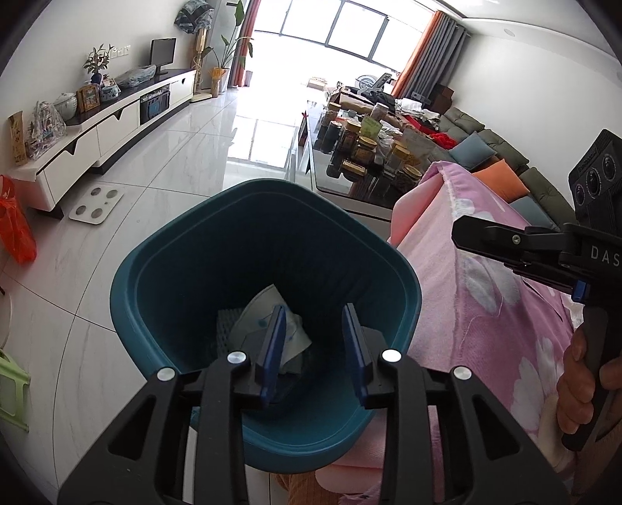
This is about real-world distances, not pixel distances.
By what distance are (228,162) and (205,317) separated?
54.37 inches

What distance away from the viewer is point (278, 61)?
10.381 ft

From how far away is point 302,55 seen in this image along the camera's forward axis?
3167 mm

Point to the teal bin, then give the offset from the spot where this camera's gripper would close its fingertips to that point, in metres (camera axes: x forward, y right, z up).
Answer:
[163, 249], offset (0.015, -0.107, 0.036)

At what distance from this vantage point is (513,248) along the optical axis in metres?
0.104

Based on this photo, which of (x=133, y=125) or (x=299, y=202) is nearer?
(x=299, y=202)

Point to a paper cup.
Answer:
[259, 315]

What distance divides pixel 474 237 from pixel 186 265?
8.39 inches

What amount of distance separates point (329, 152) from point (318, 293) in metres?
0.917

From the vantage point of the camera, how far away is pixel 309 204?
0.219 m

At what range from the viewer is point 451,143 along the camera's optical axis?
195.5cm

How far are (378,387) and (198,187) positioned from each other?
4.311 ft

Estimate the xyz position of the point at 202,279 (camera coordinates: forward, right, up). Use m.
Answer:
(0.205, -0.105, -0.027)

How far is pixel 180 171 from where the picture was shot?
1179 millimetres

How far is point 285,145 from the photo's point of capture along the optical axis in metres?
1.769

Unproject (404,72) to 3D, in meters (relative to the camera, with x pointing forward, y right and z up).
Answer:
(2.508, 1.285, 2.538)

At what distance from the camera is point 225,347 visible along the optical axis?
230 mm

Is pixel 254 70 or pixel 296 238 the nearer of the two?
pixel 296 238

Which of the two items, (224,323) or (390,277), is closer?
(390,277)
